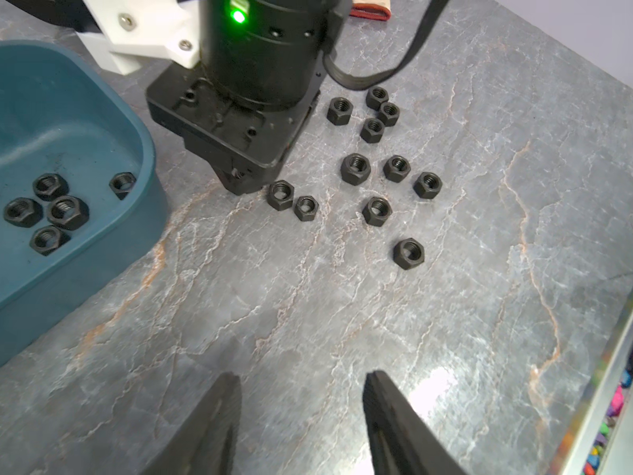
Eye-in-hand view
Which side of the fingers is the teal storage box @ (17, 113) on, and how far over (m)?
0.208 to the left

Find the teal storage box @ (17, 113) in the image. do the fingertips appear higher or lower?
lower

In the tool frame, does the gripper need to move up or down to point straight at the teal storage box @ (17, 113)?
up

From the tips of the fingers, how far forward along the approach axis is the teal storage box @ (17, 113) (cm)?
15.1

